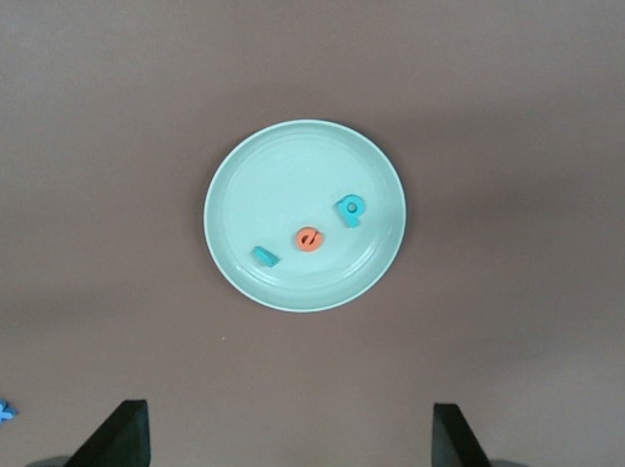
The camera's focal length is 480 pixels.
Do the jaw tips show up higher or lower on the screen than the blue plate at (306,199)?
In the picture, the jaw tips appear lower than the blue plate at (306,199).
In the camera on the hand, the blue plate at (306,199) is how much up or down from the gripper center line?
A correction of 6.1cm up.
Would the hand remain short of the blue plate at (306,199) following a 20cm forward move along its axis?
Yes.
